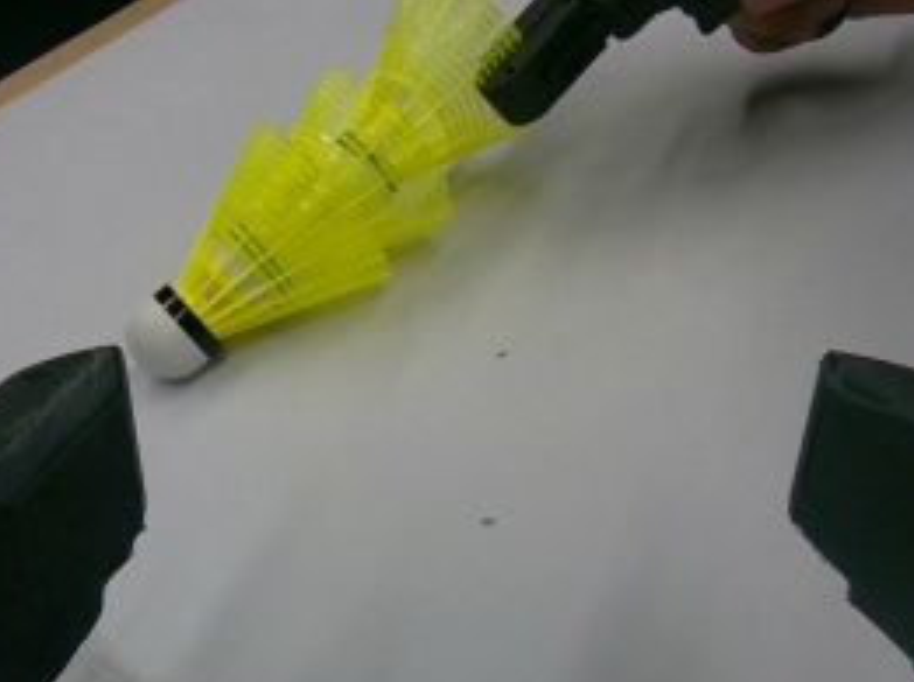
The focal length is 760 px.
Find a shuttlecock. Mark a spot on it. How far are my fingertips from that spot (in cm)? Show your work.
Where the fingertips would meet: at (450, 383), depth ≈ 10.8 cm
Shuttlecock: at (337, 187), depth ≈ 24.3 cm
Forward = object depth − fingertip depth = 24.3 − 10.8 = 13.5 cm
Right of the fingertips ≈ -3.0 cm
Down from the fingertips ≈ -6.9 cm
Straight-line distance = √(forward² + right² + down²) = √(13.5² + (-3.0)² + (-6.9)²) = 15.5 cm
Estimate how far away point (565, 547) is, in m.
0.186
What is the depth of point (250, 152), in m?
0.248
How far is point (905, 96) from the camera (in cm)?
30.6
